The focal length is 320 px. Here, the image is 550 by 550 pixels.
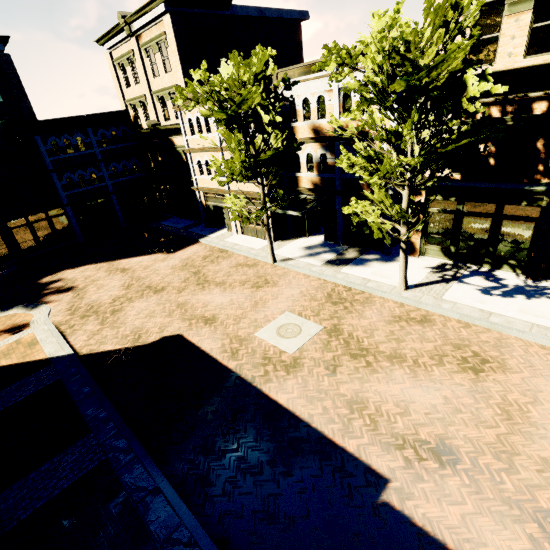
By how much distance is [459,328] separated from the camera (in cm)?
1225

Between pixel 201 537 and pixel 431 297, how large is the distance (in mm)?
11983

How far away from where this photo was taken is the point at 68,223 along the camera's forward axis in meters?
27.8

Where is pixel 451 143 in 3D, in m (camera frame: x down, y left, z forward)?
(-4.56, -6.12, 11.70)

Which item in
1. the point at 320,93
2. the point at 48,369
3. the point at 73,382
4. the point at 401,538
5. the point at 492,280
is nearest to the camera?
the point at 401,538

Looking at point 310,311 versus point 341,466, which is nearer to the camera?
point 341,466

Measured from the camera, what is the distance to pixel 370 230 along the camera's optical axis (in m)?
18.5

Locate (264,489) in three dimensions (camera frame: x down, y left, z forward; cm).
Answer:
(530, 27, 771)

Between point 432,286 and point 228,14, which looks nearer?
point 432,286

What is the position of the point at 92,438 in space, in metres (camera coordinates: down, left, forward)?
(5.02, 5.60, 9.34)

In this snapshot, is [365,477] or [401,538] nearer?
[401,538]

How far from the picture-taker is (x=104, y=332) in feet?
48.3

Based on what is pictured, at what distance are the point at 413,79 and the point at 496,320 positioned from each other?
883 cm

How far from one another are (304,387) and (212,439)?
10.8 feet

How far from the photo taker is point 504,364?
1049 cm

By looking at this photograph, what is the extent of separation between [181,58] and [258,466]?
2433 centimetres

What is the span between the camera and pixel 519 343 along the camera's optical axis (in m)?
11.2

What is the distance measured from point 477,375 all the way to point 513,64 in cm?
1109

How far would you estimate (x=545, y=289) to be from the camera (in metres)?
13.6

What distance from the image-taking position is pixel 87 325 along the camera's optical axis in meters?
15.5

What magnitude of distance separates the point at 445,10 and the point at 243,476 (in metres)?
14.6

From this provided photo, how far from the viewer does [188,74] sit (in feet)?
72.8

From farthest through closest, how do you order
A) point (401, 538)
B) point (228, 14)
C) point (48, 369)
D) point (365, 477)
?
point (228, 14), point (48, 369), point (365, 477), point (401, 538)
